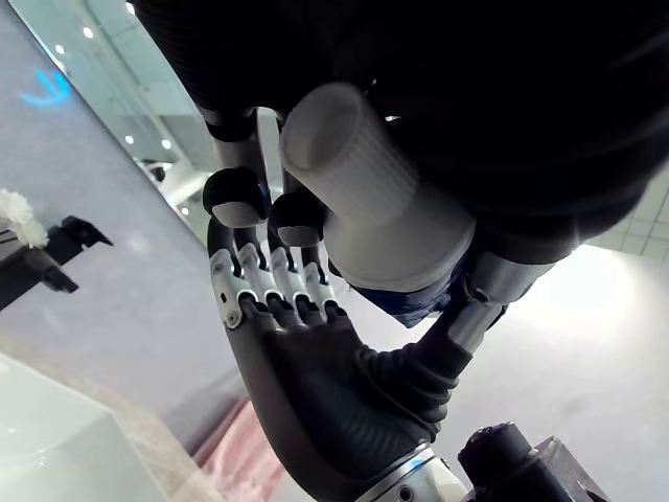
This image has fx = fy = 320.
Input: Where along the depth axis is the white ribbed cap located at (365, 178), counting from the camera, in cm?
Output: 6.4 centimeters
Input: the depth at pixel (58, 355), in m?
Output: 0.486 meters
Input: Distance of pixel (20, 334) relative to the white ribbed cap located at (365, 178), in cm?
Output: 61.3 centimeters
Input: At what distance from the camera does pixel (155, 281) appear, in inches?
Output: 22.9 inches
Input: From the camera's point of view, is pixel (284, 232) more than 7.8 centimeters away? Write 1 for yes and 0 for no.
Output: 1
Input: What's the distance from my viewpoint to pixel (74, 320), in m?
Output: 0.495 meters
